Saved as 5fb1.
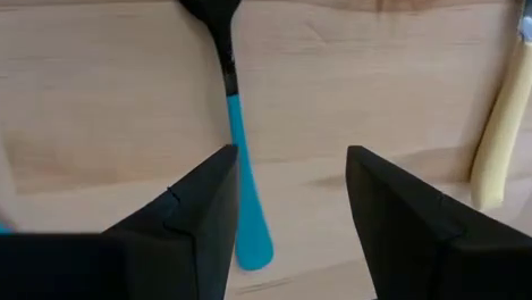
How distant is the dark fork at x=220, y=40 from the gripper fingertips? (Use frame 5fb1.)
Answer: 5.7 cm
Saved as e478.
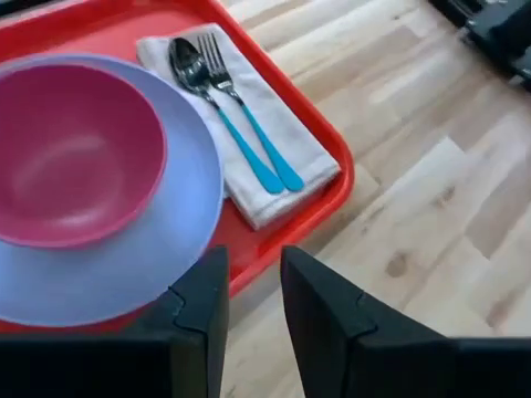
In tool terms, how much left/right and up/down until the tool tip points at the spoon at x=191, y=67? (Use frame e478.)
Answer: left: 5.0 cm, up: 6.0 cm
